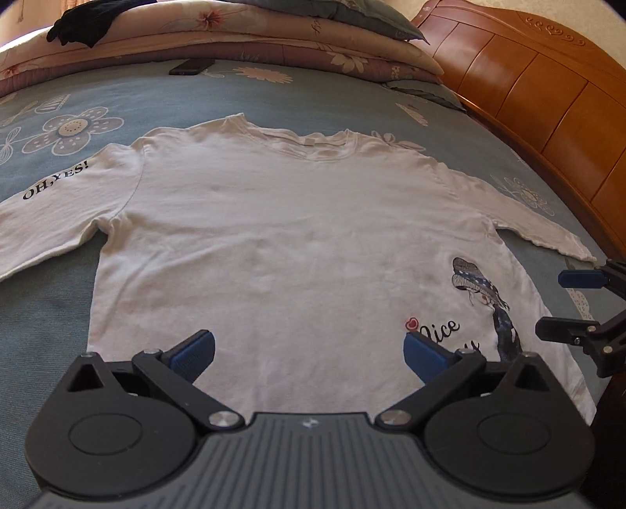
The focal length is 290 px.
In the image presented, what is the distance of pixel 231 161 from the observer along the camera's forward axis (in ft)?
0.999

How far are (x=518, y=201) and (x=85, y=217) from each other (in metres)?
0.698

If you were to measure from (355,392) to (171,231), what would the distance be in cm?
18.3

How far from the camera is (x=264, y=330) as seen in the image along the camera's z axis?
187mm

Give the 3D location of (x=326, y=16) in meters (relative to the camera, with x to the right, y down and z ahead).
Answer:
(0.054, -0.791, 0.682)

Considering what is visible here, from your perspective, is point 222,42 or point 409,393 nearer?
point 409,393

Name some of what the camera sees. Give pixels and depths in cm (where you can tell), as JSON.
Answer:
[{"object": "blue flowered sheet", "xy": [117, 102], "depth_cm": 37.2}, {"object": "white long-sleeved shirt", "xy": [282, 234], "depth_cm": 25.0}, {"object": "wooden headboard", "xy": [539, 86]}]

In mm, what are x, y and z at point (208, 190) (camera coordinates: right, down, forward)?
(-97, -70, 261)

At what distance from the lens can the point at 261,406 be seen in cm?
15.4

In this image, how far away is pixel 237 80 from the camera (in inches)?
20.98

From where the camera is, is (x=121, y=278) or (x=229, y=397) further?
(x=121, y=278)

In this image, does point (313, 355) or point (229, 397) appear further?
point (313, 355)

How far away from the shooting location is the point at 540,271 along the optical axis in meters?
0.340

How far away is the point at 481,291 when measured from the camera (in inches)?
10.34

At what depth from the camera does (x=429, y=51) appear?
1142mm

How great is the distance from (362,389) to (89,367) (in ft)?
0.515

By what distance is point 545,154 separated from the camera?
28.44 inches

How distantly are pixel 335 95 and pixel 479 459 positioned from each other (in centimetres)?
71.1
